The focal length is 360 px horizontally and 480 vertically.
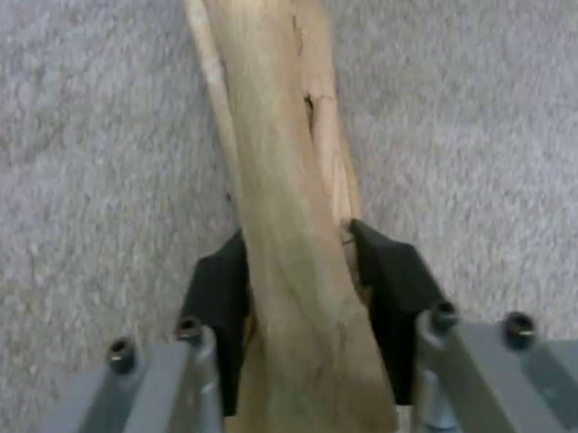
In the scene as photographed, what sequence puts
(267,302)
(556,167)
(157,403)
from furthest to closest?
1. (556,167)
2. (267,302)
3. (157,403)

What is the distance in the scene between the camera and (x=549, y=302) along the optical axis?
0.561 ft

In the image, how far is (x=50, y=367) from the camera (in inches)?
4.90

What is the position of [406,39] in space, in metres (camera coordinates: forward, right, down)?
(0.178, 0.058, -0.066)

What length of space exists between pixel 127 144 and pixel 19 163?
4.1cm

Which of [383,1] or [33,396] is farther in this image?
[383,1]

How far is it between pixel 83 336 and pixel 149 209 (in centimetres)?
4.2

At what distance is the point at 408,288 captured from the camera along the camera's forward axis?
0.094 meters

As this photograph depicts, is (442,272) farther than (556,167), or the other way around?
(556,167)

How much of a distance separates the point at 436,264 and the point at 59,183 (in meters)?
0.158

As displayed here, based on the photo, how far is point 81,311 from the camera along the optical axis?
12.9 centimetres

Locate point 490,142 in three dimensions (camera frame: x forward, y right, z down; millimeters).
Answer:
(179, 99, -27)

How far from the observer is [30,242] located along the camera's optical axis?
13.0 cm

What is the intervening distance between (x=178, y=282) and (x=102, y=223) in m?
0.035

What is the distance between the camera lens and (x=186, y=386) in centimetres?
7.2

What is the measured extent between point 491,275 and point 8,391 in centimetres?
19.7

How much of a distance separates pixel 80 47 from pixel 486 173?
0.614ft

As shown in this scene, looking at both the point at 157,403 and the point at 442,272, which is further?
the point at 442,272

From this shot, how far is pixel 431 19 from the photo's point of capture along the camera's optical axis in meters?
0.184

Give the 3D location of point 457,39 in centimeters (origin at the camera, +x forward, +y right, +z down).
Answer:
(18.6, 8.7, -6.8)

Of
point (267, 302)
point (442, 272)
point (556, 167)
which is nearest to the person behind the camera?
point (267, 302)

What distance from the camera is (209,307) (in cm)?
9.0

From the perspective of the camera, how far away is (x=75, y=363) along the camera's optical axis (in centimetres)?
12.6
